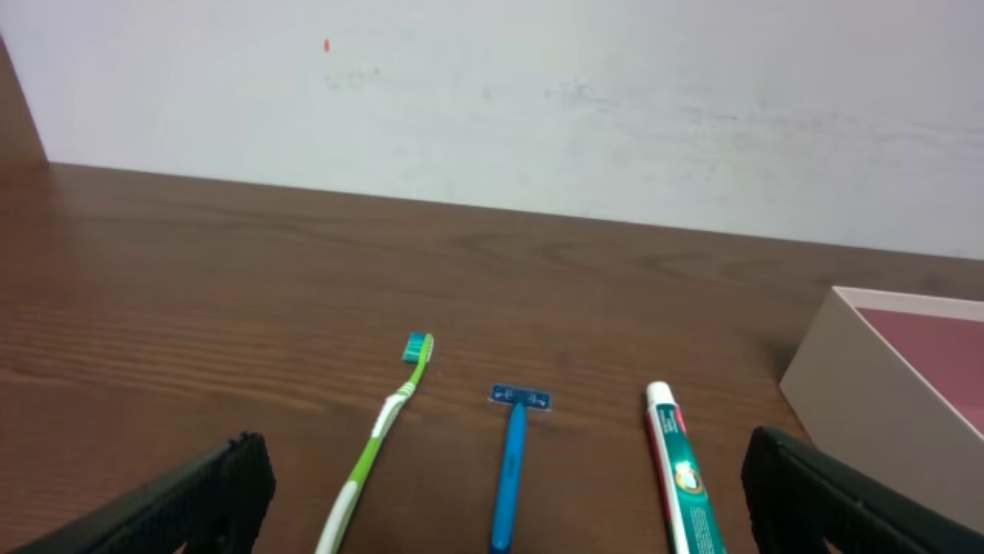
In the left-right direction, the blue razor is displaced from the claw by 1.9 cm to the right.
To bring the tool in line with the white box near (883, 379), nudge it right.
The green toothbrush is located 27.2 cm from the end effector's fingertips.
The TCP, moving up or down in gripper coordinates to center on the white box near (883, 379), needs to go 10.2 cm down.
